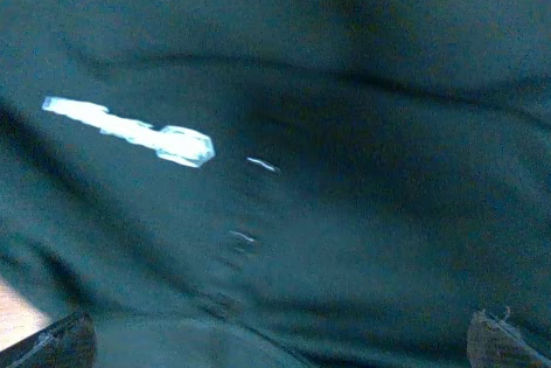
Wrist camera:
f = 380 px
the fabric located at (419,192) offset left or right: Right: 9.0 cm
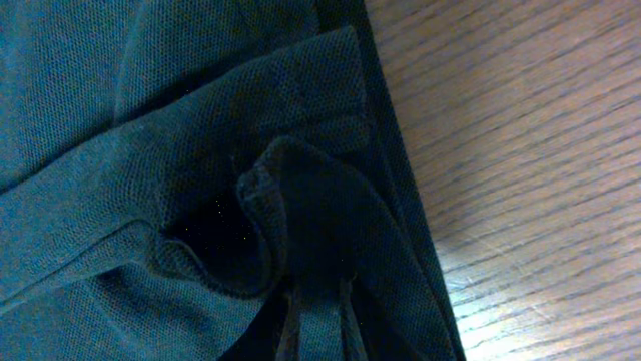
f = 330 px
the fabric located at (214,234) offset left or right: Left: 3.3 cm
